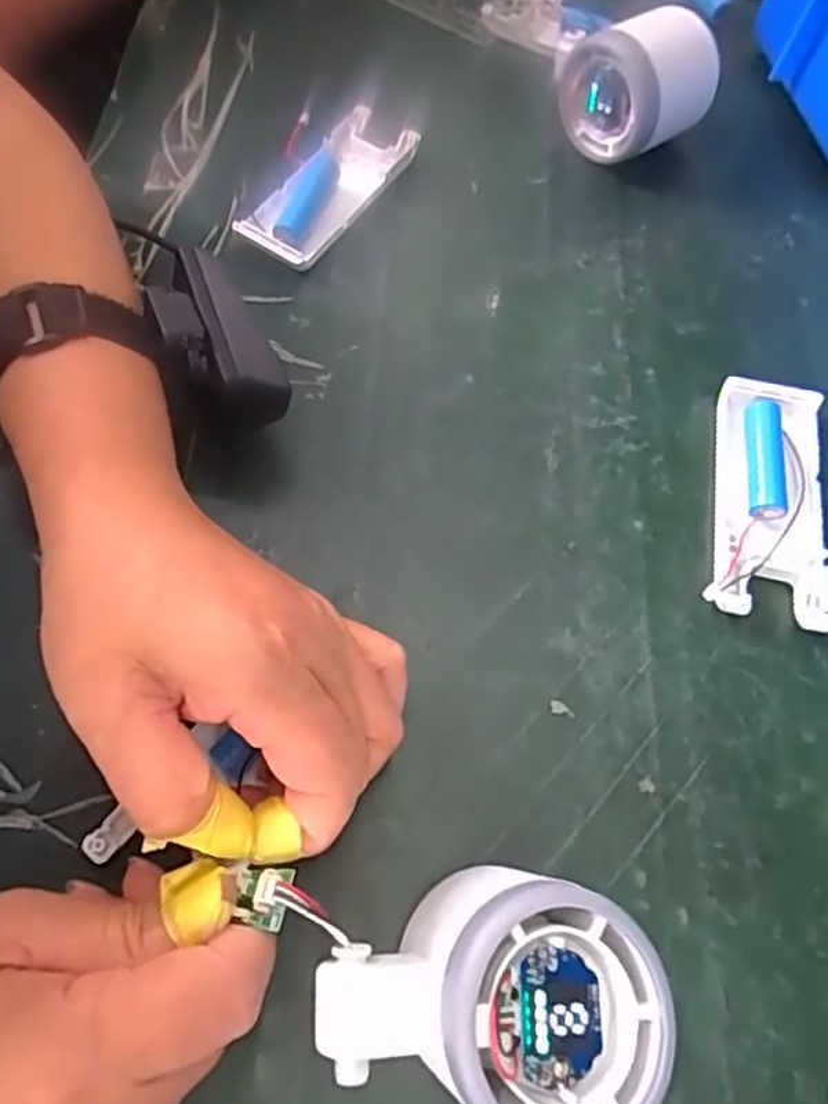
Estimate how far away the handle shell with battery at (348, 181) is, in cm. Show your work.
Opposite edges: (276, 258), (409, 126)
Real size: about 9.2 cm
Size in the image = sqrt((409 - 276)^2 + (258 - 126)^2) = 187 px
Focal length: about 770 px
Depth = focal length * real size / size in the image = 770 * 9.2 / 187 = 37.9 cm
